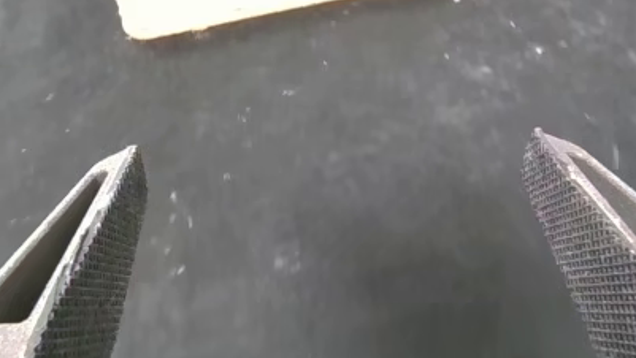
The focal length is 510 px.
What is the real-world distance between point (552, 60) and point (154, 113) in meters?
0.335

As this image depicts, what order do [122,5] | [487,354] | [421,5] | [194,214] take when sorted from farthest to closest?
[421,5]
[122,5]
[194,214]
[487,354]

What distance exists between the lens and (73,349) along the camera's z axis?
0.272ft

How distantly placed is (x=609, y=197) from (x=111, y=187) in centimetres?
10.0

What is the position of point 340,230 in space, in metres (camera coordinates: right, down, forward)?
(0.015, 0.036, 0.356)

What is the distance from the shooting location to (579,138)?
389mm

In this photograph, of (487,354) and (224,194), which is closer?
(487,354)

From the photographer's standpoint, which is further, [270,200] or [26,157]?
[26,157]

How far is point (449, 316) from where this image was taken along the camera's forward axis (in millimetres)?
321

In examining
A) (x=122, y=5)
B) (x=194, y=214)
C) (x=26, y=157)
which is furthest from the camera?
(x=122, y=5)

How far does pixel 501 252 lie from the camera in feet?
1.121

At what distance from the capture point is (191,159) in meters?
0.396

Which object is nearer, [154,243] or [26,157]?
[154,243]

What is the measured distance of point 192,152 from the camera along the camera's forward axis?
400 mm

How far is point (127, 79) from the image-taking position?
448 millimetres

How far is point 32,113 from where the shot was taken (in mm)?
432

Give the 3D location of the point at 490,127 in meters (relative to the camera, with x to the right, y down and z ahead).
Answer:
(0.132, -0.040, 0.399)

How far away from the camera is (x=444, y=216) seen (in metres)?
0.359

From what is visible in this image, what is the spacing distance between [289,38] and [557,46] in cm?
23.0

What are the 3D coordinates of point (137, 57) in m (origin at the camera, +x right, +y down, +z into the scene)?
(-0.167, -0.112, 0.463)

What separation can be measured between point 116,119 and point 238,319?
209mm

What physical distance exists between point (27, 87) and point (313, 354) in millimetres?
350

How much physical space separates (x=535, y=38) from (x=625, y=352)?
1.346ft
